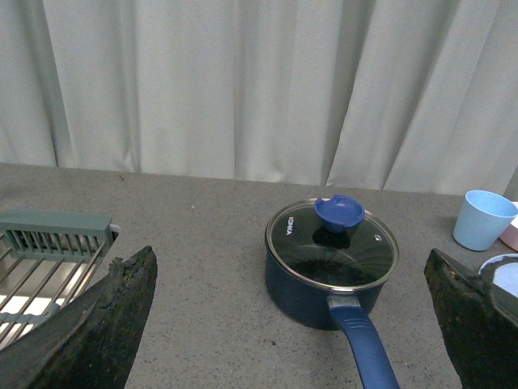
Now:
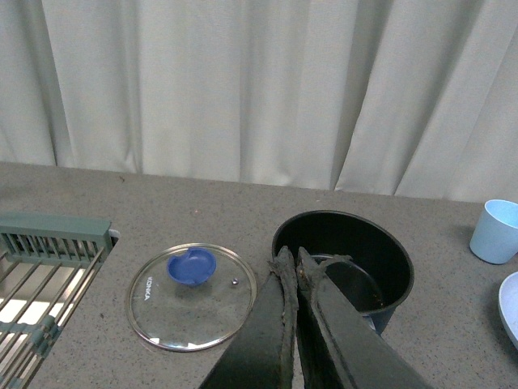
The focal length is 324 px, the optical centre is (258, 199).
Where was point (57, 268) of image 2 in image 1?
[59, 263]
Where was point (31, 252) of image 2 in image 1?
[35, 248]
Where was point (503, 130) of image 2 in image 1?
[482, 125]
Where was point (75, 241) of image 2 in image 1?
[77, 236]
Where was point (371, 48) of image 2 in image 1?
[357, 49]
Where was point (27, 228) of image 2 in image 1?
[31, 225]
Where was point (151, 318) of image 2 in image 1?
[152, 304]
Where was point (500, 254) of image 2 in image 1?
[480, 241]
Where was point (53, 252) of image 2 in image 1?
[56, 248]
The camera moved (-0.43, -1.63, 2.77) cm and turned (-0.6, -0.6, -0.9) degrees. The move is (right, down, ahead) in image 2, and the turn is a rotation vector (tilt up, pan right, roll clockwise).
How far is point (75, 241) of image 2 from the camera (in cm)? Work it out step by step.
In image 1: (77, 236)
Lens distortion: small
With the camera's turn undone = (77, 236) rotated by (0.6, 0.6, 0.9) degrees = (81, 230)
Shift in y = 230 - 241 = -11 px
Pixels from centre = 230 - 199 = 31 px
Depth = (focal length × move down - pixels from centre × move ahead) / shift = (324 × (-1.63) - 31 × 2.77) / (-11) = (-528.12 - 85.87) / (-11) = -613.99 / (-11) = 55.8 cm
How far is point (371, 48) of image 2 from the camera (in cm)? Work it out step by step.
In image 1: (357, 49)
Lens distortion: small
With the camera's turn undone = (357, 49) rotated by (0.6, 0.6, 0.9) degrees = (364, 46)
Shift in x = 364 - 371 = -7 px, too small to triangulate
Estimated depth ≈ 52.8 cm
